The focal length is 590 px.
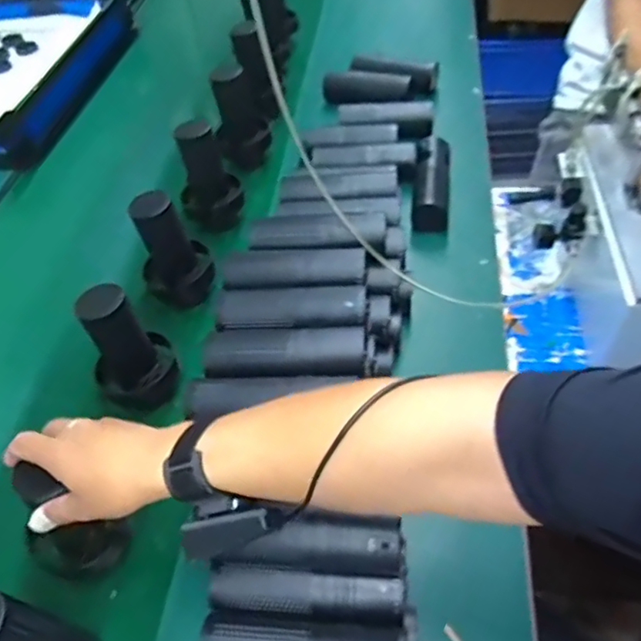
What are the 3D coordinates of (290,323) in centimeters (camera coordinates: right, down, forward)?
(-3.2, 0.4, 61.0)

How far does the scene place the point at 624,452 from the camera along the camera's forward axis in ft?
0.965

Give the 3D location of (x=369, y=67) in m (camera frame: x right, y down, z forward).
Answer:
(0.090, -0.467, 1.086)

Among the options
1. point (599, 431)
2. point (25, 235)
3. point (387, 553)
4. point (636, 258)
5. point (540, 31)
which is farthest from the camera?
point (540, 31)

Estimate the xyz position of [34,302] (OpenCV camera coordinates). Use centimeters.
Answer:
(-46.0, -2.9, 94.4)

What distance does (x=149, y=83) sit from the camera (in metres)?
1.552

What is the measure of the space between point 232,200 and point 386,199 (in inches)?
10.12

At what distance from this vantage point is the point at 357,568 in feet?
1.503

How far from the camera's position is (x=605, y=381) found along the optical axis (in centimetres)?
32.2

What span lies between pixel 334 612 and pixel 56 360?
68.3 centimetres

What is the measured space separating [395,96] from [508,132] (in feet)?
3.108

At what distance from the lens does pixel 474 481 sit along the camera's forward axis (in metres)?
0.345

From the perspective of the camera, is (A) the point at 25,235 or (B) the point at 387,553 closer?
(B) the point at 387,553

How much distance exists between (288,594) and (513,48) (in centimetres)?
176.8

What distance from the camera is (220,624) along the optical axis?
1.518ft

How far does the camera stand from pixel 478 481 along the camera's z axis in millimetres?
345

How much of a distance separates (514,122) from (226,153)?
1.248 meters

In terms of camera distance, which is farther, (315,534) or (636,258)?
(636,258)

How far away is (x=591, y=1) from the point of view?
2.932 feet

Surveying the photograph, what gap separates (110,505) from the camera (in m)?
0.450

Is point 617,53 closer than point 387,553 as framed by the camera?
No

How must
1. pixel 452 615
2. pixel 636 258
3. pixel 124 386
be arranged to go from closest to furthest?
pixel 452 615, pixel 636 258, pixel 124 386

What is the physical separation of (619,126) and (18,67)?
1256 millimetres
